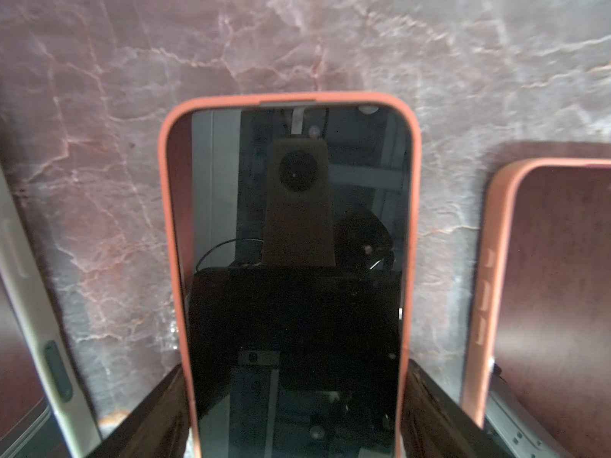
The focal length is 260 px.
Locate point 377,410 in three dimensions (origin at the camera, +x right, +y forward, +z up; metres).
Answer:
(0.023, 0.086, -0.056)

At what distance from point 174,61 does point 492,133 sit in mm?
119

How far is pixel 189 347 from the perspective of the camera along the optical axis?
0.080 meters

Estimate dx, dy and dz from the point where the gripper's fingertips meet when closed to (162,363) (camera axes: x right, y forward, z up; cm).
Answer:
(-5.1, 0.1, 0.2)

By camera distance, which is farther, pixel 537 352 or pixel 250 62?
pixel 537 352

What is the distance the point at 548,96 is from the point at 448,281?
0.078m

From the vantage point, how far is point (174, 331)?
95 mm

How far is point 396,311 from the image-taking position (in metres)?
0.081

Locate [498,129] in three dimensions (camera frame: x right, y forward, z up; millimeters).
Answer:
(75, 103, 36)

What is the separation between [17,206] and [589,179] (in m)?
0.204

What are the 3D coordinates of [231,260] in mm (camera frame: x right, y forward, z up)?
(-23, 78, -9)

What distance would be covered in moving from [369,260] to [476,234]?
0.191 feet

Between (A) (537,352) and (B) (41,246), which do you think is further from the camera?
(A) (537,352)

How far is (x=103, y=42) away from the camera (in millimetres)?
79

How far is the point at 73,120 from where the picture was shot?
81 millimetres

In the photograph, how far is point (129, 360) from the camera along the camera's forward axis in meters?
0.094

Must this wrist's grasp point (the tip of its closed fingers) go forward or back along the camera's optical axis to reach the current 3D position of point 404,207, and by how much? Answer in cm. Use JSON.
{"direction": "back", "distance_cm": 1.9}

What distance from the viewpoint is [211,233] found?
0.077 metres

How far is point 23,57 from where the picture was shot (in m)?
0.076

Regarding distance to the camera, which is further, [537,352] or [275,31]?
[537,352]

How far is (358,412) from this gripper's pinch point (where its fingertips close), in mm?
24

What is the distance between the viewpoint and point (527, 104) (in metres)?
0.104

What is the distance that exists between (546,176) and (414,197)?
0.062 m

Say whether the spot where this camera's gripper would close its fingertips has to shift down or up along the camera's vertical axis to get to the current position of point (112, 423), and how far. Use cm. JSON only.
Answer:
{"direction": "down", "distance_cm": 2.1}

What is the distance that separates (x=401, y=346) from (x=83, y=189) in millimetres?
116
